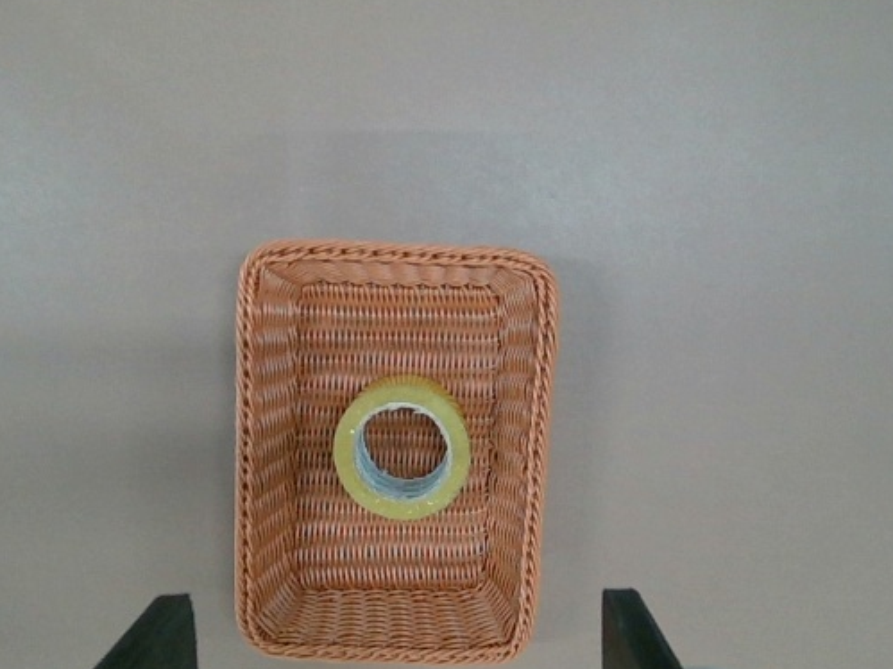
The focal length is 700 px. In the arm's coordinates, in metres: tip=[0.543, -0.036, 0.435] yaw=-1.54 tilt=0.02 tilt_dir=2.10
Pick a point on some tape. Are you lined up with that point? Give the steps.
Tape: at (401, 446)
Where the gripper would land: (436, 358)
Gap right in the picture ≈ -0.030 m
Gap up in the picture ≈ -0.076 m
Picture right, in the arm's axes = (cos(yaw), sin(yaw)) = (cos(-1.54), sin(-1.54)) = (0.031, -1.000)
Picture up, in the arm's axes = (-sin(yaw), cos(yaw)) = (1.000, 0.031)
Move = gap right × picture right + gap up × picture up = -0.030 × (0.031, -1.000) + (-0.076) × (1.000, 0.031) = (-0.077, 0.028) m
New position = tip + move = (0.543, -0.036) + (-0.077, 0.028) = (0.466, -0.008) m
Length of the move = √((-0.077)² + 0.028²) = 0.082 m
Lined up (within 0.02 m)? 0.082 ≥ 0.02, so no
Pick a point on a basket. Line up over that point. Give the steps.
Basket: at (398, 254)
Where the gripper would land: (436, 358)
Gap right in the picture ≈ -0.027 m
Gap up in the picture ≈ 0.087 m
Picture right, in the arm's axes = (cos(yaw), sin(yaw)) = (cos(-1.54), sin(-1.54)) = (0.031, -1.000)
Picture up, in the arm's axes = (-sin(yaw), cos(yaw)) = (1.000, 0.031)
Move = gap right × picture right + gap up × picture up = -0.027 × (0.031, -1.000) + 0.087 × (1.000, 0.031) = (0.086, 0.030) m
New position = tip + move = (0.543, -0.036) + (0.086, 0.030) = (0.629, -0.006) m
Length of the move = √(0.086² + 0.030²) = 0.091 m
Already lined up (within 0.02 m)? 0.091 ≥ 0.02, so no
